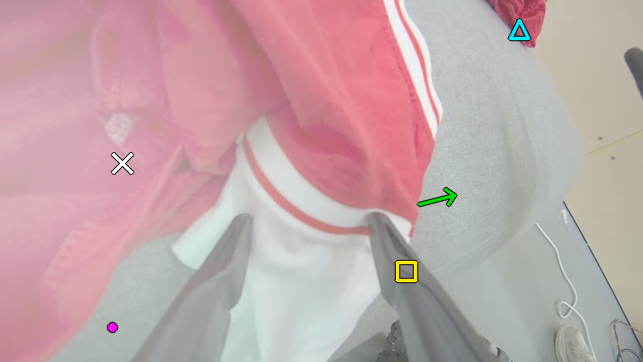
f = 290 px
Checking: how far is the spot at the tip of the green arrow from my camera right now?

21.9 centimeters.

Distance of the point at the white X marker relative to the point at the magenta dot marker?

5.9 centimeters.

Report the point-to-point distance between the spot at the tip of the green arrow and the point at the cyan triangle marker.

36.1 centimeters.

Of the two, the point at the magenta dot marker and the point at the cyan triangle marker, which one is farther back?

The point at the cyan triangle marker.

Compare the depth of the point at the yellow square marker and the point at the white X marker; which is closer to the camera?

The point at the yellow square marker.

